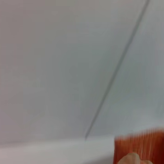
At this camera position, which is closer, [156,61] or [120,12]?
[120,12]

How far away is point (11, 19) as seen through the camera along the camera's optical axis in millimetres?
295

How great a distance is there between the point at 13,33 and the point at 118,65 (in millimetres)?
274

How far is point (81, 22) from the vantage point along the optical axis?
36.7 cm

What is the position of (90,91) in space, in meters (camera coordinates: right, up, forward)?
(0.020, -0.023, 0.496)

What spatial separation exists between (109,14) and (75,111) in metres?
0.237

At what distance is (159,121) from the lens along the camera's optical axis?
82.2 cm

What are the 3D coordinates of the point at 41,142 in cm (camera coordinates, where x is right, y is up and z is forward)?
(-9.4, -14.3, 49.4)

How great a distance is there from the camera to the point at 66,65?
0.402 m

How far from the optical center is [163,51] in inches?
23.08

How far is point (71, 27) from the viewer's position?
1.182 ft

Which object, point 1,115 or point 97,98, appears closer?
point 1,115

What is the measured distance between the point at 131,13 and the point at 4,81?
28.1 cm

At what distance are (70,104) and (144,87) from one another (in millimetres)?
268

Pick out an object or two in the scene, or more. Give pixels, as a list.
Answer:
- pale blob [133, 159]
- orange basket [157, 147]

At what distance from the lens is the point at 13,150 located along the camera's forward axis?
443 mm

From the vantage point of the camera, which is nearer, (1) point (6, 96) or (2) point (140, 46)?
(1) point (6, 96)

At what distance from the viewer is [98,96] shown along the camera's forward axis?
0.524m
